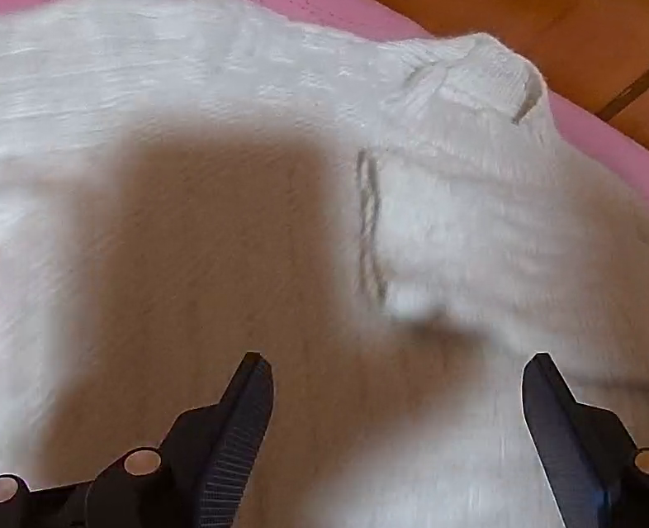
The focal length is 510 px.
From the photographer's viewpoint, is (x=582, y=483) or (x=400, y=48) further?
(x=400, y=48)

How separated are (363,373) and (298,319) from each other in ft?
0.109

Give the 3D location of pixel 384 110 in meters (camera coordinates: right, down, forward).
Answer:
(0.032, -0.085, 0.271)

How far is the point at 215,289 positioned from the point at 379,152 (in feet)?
0.386

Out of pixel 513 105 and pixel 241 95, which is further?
pixel 513 105

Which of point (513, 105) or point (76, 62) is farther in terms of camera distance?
point (513, 105)

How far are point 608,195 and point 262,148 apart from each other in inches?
10.64

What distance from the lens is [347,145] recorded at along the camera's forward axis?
0.246m

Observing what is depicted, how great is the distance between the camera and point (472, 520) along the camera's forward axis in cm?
18.0

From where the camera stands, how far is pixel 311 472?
16.9 centimetres

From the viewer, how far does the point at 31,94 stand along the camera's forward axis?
18.0 centimetres

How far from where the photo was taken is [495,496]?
0.189 m

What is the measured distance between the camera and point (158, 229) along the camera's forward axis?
0.186 meters

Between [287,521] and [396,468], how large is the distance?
4.9 cm

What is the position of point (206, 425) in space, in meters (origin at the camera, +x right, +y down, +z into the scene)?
(-0.023, 0.030, 0.090)

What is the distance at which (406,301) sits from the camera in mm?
220

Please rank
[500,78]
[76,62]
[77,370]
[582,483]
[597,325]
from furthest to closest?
[500,78] > [597,325] > [76,62] > [77,370] > [582,483]

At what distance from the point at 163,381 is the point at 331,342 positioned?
0.224 feet

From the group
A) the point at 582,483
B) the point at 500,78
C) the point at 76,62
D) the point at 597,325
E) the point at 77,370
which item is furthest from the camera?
the point at 500,78

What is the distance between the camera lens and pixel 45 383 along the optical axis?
5.57 inches

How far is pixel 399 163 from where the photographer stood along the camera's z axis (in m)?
0.257

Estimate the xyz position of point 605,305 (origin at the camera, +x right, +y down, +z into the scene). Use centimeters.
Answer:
(17.0, 2.8, 27.4)

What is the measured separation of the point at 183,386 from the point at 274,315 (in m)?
0.046
